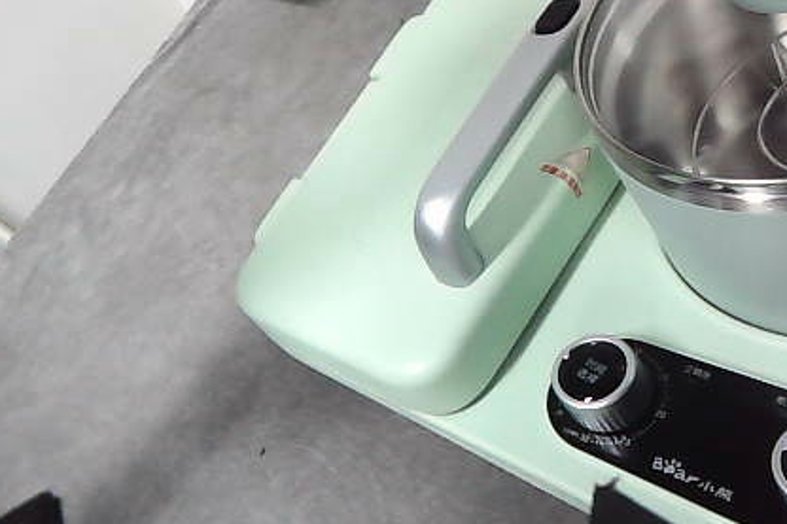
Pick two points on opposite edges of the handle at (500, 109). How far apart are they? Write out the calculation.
Physical size ~ 12.0 cm
Edge pixels: (434, 273), (539, 16)
Size in pixels = sqrt((539 - 434)**2 + (273 - 16)**2) = 278 px
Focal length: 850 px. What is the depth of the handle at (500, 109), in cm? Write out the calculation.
Depth = focal length * physical size / size in pixels = 850 * 12.0 / 278 = 36.7 cm
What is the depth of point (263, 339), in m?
0.563
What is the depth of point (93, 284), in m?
0.729
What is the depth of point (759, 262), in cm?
27.4
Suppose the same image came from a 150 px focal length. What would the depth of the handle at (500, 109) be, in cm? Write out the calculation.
Depth = focal length * physical size / size in pixels = 150 * 12.0 / 278 = 6.5 cm
